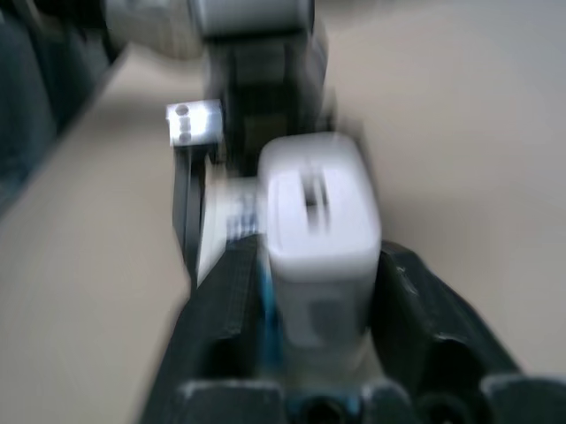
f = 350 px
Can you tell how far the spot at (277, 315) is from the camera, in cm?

Roughly 8.4 cm.

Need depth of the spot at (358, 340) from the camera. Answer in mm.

Roughly 83 mm.

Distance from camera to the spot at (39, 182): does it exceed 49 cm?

No.

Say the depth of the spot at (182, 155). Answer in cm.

Roughly 15.9 cm.

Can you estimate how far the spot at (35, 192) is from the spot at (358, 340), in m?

Roughly 0.204 m.

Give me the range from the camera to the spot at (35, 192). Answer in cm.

Roughly 20.1 cm.

